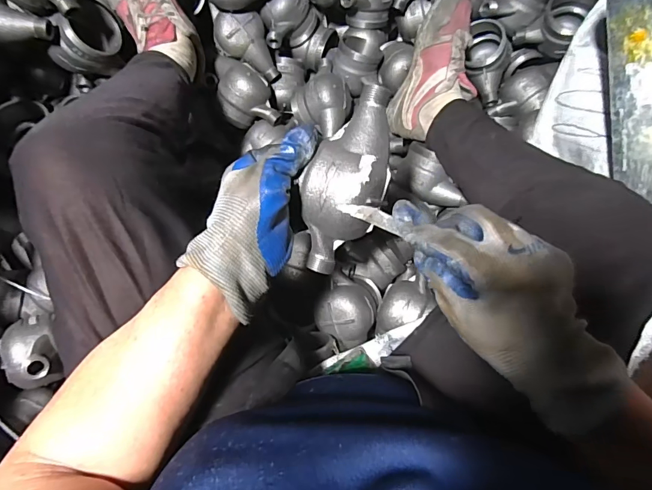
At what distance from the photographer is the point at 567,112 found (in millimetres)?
498

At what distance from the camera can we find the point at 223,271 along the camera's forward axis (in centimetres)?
26.6

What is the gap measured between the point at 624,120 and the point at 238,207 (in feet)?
1.375

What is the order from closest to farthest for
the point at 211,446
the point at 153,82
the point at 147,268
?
the point at 211,446, the point at 147,268, the point at 153,82

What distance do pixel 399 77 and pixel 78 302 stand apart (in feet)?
1.967

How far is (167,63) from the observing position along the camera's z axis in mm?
459

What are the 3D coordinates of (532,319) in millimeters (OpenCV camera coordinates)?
(121, 43, 240)

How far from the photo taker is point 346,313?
521 mm

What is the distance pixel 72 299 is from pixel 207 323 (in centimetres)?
10.2

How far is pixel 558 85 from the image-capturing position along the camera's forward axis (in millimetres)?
514

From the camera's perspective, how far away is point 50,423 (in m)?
0.251

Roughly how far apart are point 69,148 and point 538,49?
2.312 feet

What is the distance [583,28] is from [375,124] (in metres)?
0.369

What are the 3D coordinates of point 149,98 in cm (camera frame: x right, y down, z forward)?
(-17.3, -14.4, 37.4)

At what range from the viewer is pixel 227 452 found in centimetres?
20.8

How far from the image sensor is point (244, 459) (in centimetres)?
20.3

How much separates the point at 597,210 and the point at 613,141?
10.8cm

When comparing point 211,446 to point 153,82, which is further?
point 153,82

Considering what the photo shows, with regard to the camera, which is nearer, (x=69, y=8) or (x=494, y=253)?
(x=494, y=253)

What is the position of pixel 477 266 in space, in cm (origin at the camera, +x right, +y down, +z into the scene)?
(9.2, 1.2, 24.7)

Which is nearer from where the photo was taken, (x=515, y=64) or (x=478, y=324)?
(x=478, y=324)

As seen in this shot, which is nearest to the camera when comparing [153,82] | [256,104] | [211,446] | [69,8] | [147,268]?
[211,446]

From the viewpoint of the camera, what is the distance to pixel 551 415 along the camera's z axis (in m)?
0.259
